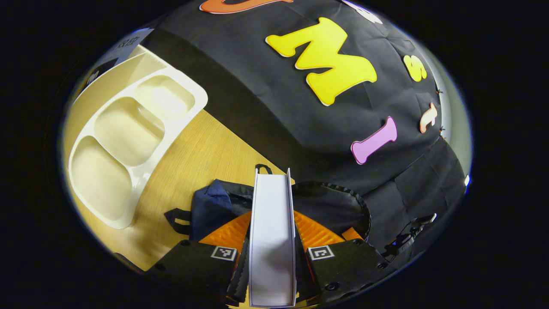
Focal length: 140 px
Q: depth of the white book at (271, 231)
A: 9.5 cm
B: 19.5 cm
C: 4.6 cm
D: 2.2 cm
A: A
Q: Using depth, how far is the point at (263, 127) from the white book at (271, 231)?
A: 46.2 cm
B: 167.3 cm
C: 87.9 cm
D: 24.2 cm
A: A
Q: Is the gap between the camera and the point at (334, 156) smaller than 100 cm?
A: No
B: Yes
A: B
